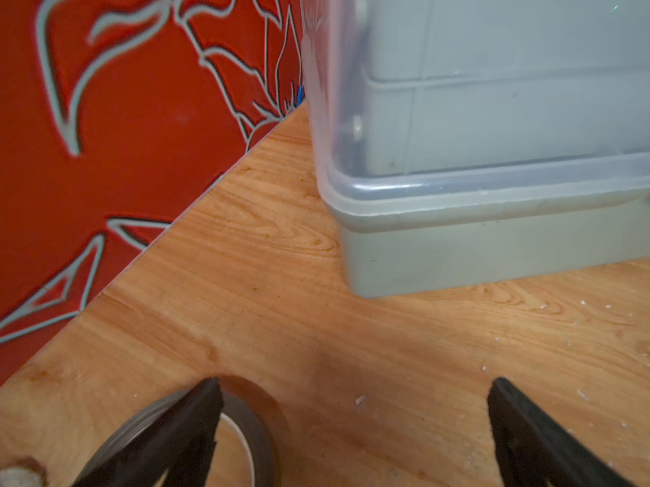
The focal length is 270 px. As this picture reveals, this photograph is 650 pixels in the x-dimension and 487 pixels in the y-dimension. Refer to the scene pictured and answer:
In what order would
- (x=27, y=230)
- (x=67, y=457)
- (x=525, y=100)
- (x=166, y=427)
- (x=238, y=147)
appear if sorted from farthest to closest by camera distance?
(x=238, y=147) > (x=27, y=230) > (x=67, y=457) > (x=525, y=100) > (x=166, y=427)

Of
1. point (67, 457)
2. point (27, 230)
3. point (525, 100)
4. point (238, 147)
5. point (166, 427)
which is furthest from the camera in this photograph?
point (238, 147)

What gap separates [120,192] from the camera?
0.920 feet

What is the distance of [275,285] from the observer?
9.11 inches

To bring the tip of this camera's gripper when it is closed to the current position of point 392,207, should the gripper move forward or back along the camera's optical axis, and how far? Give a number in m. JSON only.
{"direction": "forward", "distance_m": 0.023}

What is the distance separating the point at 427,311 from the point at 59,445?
243mm

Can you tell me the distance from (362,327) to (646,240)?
8.64 inches

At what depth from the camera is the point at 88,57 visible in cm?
23.1

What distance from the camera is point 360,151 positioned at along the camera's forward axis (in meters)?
0.132

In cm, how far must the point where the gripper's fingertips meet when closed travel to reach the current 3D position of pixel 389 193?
7.5

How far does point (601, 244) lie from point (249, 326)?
25.9 centimetres

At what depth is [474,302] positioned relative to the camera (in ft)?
0.678

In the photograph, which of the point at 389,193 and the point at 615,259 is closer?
the point at 389,193

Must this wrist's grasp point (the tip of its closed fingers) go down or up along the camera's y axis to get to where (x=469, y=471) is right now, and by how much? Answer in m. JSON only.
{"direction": "down", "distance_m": 0.070}

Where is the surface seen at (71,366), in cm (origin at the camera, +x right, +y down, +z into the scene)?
(-17.3, 7.9, 20.6)

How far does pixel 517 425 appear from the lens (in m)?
0.075

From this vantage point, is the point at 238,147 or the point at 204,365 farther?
the point at 238,147

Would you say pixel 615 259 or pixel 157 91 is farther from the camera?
pixel 157 91

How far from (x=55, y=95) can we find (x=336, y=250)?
24.1 centimetres

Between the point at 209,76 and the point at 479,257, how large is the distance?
0.336 metres

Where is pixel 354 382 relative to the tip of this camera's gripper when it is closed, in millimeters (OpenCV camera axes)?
(11, 38, 84)

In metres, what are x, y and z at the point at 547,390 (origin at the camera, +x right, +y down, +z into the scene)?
(0.145, 0.090, 0.167)

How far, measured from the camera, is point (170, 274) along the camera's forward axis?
0.247 meters

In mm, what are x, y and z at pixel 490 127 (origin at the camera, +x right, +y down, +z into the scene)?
(80, -52, 124)

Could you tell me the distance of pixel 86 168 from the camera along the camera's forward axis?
0.830 feet

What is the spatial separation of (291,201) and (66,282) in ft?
0.689

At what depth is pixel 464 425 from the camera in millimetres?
159
